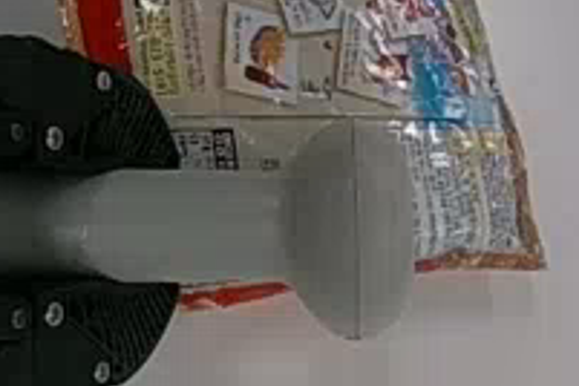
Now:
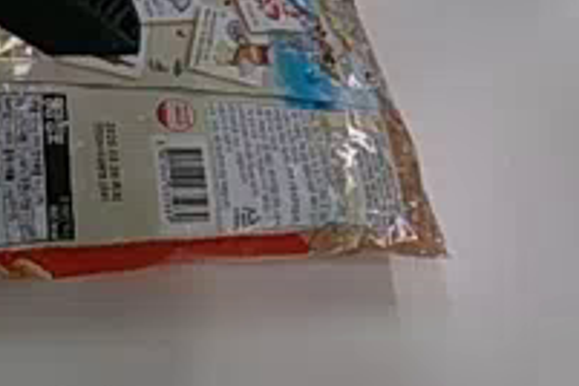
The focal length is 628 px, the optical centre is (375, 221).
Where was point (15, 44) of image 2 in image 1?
[180, 70]
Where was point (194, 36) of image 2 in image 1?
[340, 48]
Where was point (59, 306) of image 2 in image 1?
[220, 327]
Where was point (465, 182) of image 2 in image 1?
[552, 173]
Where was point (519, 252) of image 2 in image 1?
out of view
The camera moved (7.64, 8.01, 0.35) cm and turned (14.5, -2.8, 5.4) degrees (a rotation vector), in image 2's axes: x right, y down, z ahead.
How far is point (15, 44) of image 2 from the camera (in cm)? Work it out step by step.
Match in image 1: (180, 70)
Lens distortion: small
With the camera's turn undone = (180, 70) rotated by (-14.5, 2.8, -5.4) degrees = (212, 249)
Disparity in y = 249 - 44 = 205 px
Pixels from centre = 249 - 221 = 28 px
Depth = (focal length * move down - pixels from centre * move ahead) / disparity = (628 * 8.01 - 28 * 0.35) / 205 = (5030.28 - 9.8) / 205 = 5020.48 / 205 = 24.5 cm
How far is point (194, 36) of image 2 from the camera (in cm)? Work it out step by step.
Match in image 1: (340, 48)
Lens distortion: small
With the camera's turn undone = (340, 48) rotated by (-14.5, 2.8, -5.4) degrees = (363, 214)
Disparity in y = 214 - 36 = 178 px
Pixels from centre = 214 - 221 = -7 px
Depth = (focal length * move down - pixels from centre * move ahead) / disparity = (628 * 8.01 - (-7) * 0.35) / 178 = (5030.28 - (-2.45)) / 178 = 5032.73 / 178 = 28.3 cm
